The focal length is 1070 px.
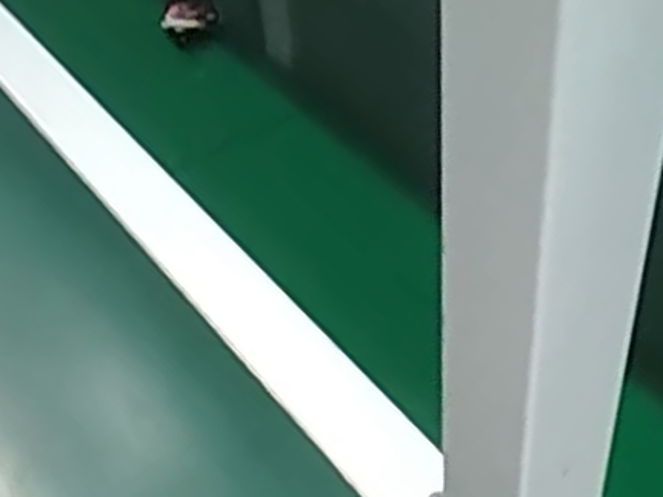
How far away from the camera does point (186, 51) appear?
2.426 feet

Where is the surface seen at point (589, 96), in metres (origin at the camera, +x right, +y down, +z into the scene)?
(0.055, -0.032, 0.232)

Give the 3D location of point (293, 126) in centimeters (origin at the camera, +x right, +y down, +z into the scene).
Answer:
(-2.3, -7.2, 65.3)

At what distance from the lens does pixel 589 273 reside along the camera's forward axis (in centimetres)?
27.5

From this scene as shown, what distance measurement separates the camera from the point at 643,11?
0.22m

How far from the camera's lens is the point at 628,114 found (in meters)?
0.24

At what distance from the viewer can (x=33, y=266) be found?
0.58m

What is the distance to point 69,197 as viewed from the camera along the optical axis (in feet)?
2.02

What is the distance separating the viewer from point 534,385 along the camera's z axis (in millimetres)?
292

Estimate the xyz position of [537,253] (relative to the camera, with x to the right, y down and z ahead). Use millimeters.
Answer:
(50, 1, 259)

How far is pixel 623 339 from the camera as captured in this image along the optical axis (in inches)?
12.02

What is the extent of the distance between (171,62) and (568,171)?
53.7 centimetres

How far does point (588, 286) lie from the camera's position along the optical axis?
27.9 centimetres
